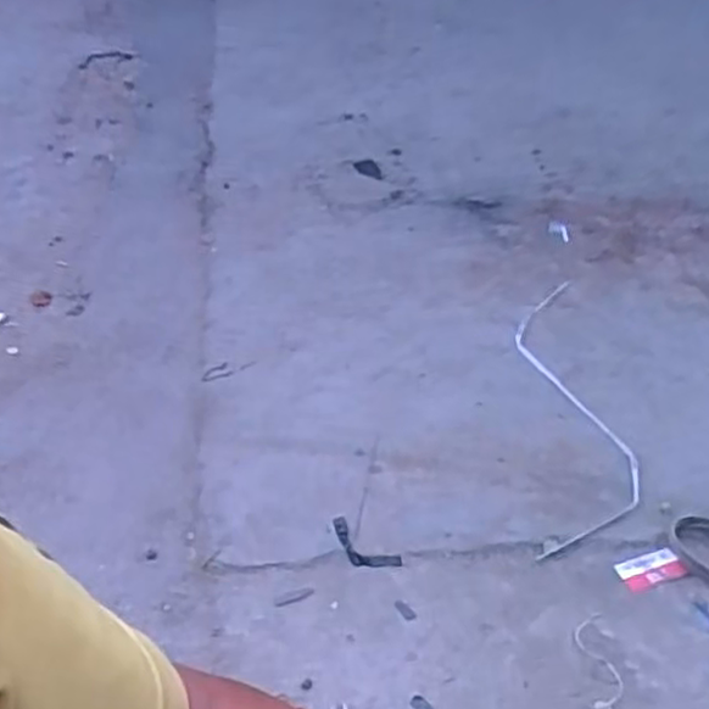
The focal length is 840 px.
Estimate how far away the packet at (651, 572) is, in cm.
116.3
